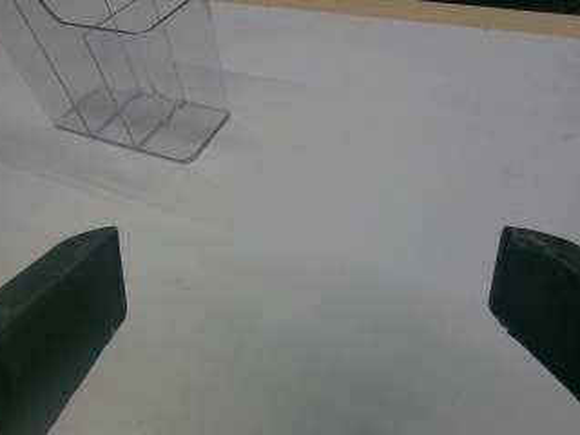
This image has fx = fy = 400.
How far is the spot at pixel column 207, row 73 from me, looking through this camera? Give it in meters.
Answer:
0.237
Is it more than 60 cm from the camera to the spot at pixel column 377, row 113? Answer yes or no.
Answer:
no
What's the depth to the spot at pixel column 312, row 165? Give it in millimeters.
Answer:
242
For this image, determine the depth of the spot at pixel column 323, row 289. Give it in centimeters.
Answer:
18.8
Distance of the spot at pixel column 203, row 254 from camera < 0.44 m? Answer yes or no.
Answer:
yes
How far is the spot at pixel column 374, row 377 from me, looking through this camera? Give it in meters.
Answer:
0.162
